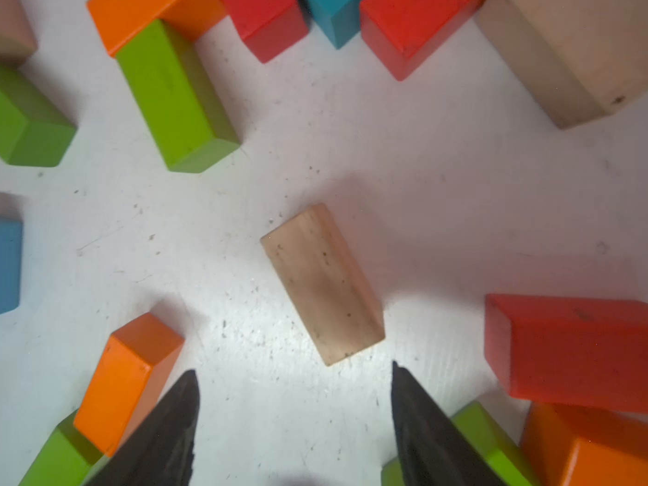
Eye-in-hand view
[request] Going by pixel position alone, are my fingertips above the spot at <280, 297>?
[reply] no
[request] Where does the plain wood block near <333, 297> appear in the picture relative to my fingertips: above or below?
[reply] above
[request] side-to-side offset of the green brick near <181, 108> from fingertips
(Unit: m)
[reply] left 0.056m
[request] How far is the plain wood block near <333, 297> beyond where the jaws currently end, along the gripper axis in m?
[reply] approx. 0.042m
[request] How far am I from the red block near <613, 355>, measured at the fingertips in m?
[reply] approx. 0.111m
